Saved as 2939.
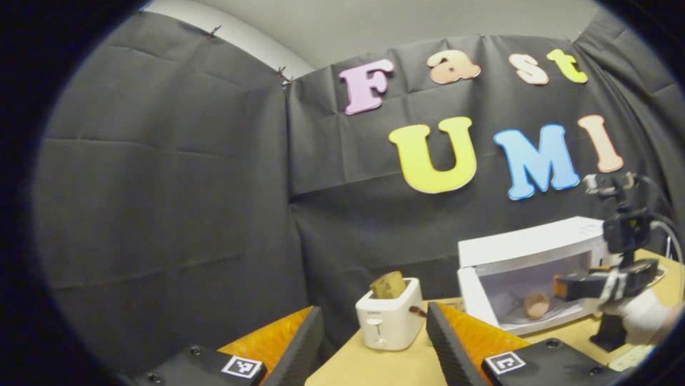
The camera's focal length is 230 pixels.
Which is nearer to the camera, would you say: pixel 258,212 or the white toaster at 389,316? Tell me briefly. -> That would be the white toaster at 389,316.
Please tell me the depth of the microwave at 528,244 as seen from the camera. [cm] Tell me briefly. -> That's 40.3 cm.
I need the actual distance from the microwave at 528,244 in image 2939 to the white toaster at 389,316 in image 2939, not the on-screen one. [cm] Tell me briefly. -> roughly 39.8 cm
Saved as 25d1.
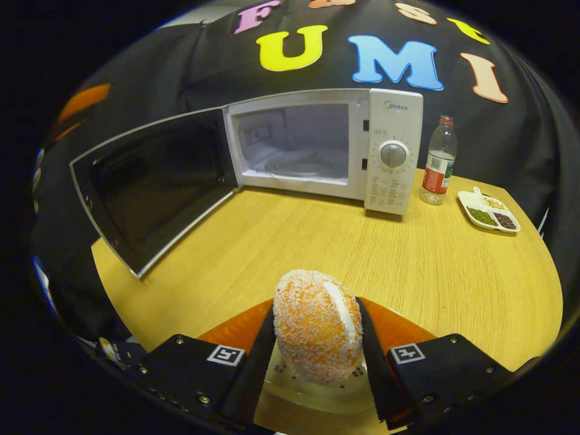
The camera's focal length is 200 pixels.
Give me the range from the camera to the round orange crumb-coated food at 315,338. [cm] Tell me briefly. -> It's about 8.7 cm away.
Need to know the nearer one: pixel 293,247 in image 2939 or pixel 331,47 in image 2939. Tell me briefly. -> Pixel 293,247 in image 2939, it seems.
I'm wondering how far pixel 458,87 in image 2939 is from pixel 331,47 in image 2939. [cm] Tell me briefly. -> It comes to 229.1 cm.
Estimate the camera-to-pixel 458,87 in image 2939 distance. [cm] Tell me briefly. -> Roughly 87.5 cm.
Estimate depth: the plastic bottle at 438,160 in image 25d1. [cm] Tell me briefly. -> That's 28.5 cm.
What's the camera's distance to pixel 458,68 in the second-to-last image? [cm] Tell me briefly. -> 88.9 cm or so.
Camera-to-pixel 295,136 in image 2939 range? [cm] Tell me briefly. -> It's about 110.8 cm away.
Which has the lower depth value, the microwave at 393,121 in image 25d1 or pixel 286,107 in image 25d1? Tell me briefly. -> The microwave at 393,121 in image 25d1 is nearer the lens.
